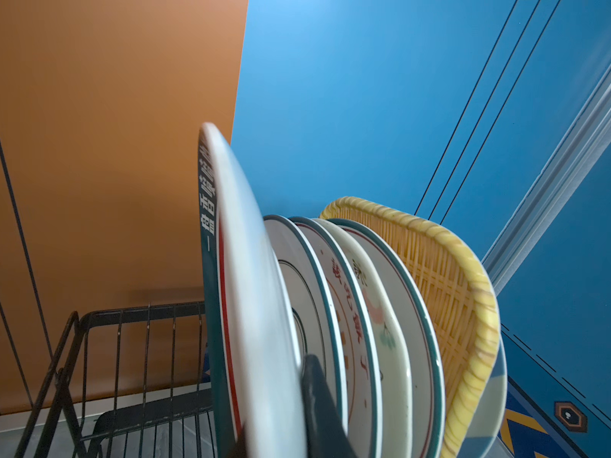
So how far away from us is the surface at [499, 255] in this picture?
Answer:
579 mm
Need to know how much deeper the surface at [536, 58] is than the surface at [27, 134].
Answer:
161 mm
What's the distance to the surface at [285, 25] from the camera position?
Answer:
252 mm
